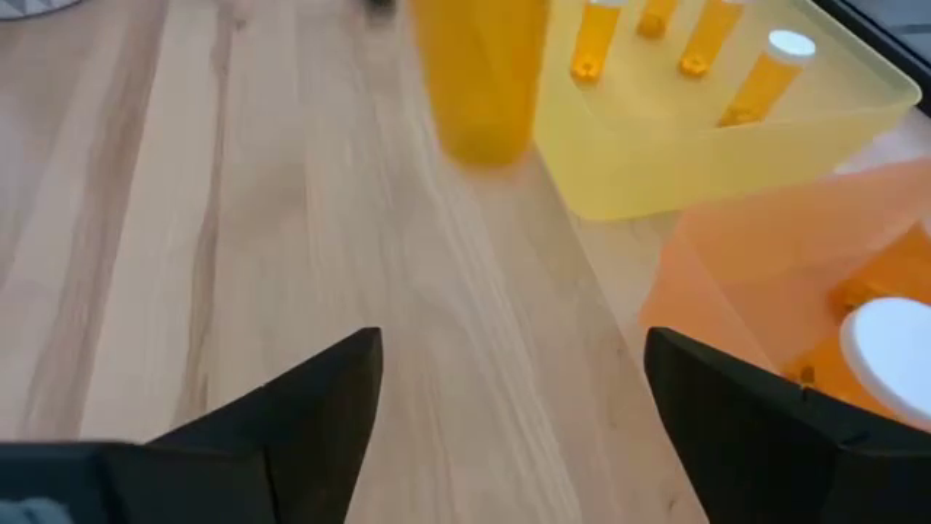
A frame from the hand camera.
Operator: How far the fingers are from the bottle at pixel column 790, row 51? Measure in cm.
Robot: 27.1 cm
Operator: How far the fingers are from the orange bin at pixel column 764, row 249? Measure in cm.
Robot: 18.3 cm
Operator: How far the fingers are from the white cap at pixel column 888, row 328? Measure in cm.
Robot: 14.2 cm
